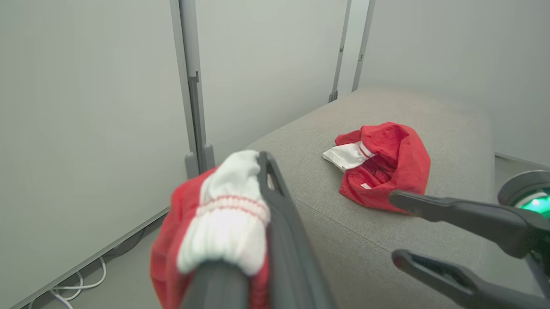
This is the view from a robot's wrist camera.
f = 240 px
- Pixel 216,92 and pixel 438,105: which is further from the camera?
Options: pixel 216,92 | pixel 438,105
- pixel 438,105
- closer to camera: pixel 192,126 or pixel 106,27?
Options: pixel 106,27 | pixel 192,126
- pixel 106,27
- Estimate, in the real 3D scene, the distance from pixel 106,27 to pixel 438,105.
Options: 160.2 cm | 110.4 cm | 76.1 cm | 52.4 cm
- 110.4 cm
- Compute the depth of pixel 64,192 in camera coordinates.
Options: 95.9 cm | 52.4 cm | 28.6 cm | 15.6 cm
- 52.4 cm
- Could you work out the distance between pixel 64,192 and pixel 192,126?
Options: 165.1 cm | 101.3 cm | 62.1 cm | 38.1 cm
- 38.1 cm
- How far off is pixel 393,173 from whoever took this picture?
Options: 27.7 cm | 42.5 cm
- 42.5 cm
